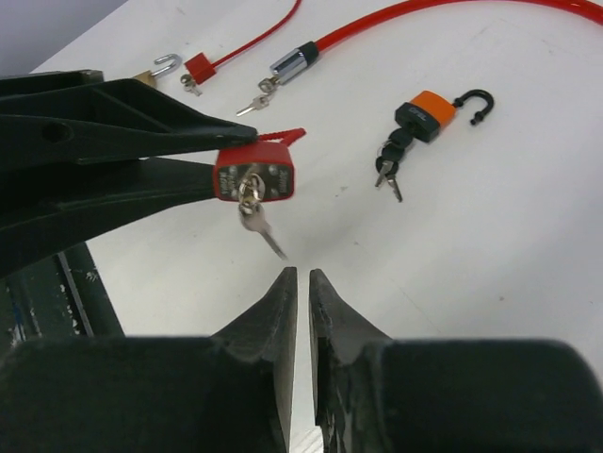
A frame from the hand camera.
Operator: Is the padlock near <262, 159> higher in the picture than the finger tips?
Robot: yes
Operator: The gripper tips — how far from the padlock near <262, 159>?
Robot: 0.050 meters
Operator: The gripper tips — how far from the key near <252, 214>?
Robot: 0.032 meters
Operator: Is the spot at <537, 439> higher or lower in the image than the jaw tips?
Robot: lower
